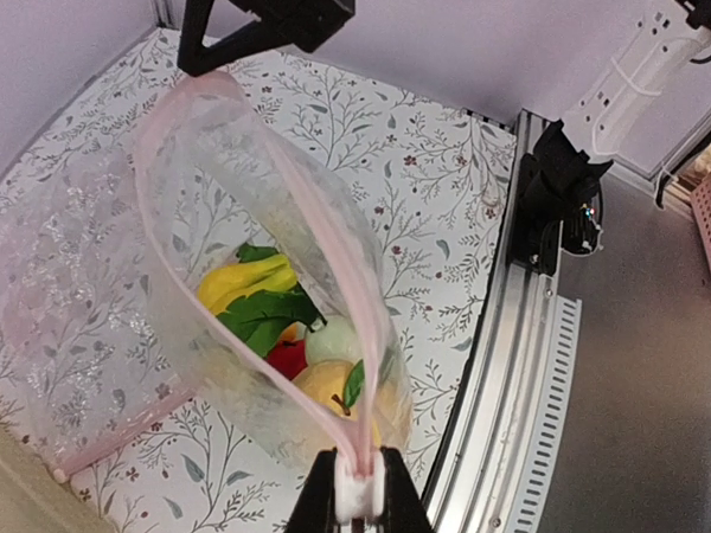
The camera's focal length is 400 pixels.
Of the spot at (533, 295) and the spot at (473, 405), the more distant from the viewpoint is the spot at (533, 295).
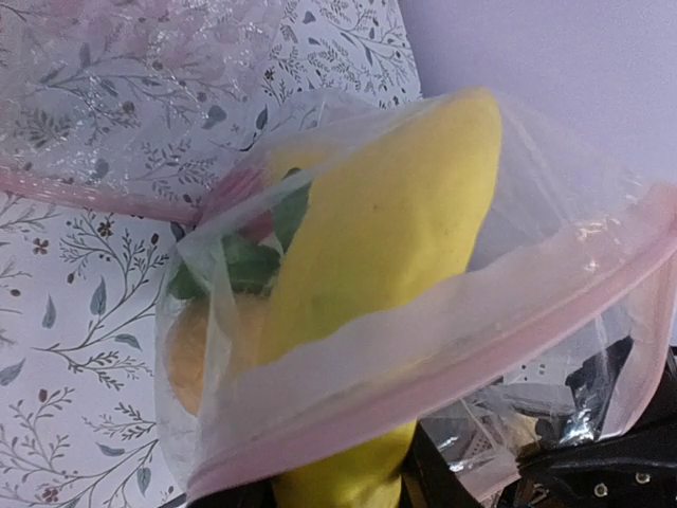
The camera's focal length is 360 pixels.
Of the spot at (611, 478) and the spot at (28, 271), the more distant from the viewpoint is the spot at (28, 271).
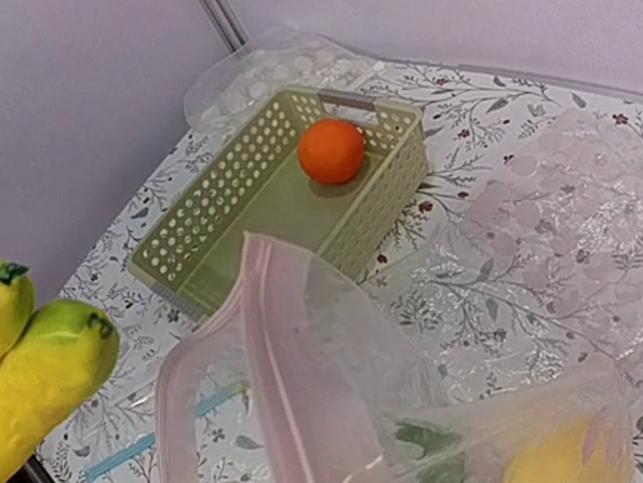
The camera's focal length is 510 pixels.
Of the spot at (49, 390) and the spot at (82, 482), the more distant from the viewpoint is the spot at (82, 482).
